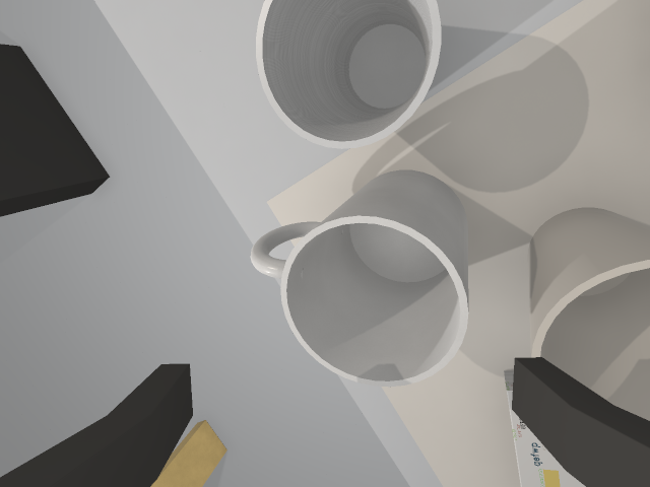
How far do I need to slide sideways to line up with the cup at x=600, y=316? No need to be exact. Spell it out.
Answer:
Right six inches.
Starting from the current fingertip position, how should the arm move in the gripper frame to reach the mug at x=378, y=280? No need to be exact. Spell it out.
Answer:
Right one inch, up zero inches, forward six inches.
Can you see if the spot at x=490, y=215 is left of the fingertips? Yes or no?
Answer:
No.
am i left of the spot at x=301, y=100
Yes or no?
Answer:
No.
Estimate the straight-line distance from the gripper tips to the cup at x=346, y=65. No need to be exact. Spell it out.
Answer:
Seven inches.
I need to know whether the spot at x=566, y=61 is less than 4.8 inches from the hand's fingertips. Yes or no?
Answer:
No.
